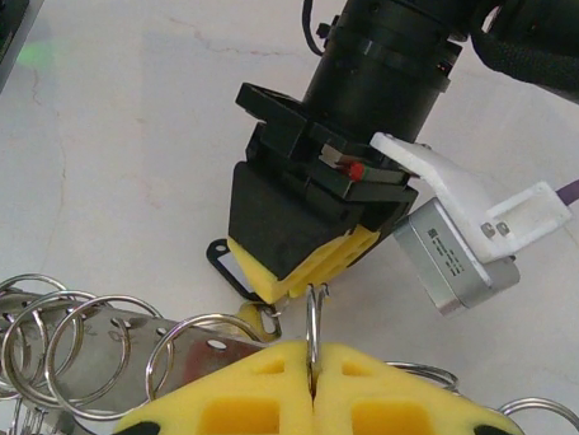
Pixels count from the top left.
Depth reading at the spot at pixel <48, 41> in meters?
By my estimate, the spot at pixel <48, 41> is 0.413 metres from the camera.

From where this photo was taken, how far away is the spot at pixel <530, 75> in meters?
Measured from the camera, the spot at pixel <530, 75> is 0.196 metres away.

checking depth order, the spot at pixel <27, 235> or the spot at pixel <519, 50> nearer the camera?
In the comparison between the spot at pixel <27, 235> and the spot at pixel <519, 50>, the closer to the camera is the spot at pixel <519, 50>.

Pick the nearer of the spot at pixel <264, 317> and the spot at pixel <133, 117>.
In the depth comparison of the spot at pixel <264, 317> and the spot at pixel <133, 117>, the closer one is the spot at pixel <264, 317>.

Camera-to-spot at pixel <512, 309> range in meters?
The spot at pixel <512, 309> is at a depth of 0.308 metres.

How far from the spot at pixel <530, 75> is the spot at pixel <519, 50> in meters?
A string stretched from the spot at pixel <519, 50> to the spot at pixel <530, 75> would measure 0.012 metres.

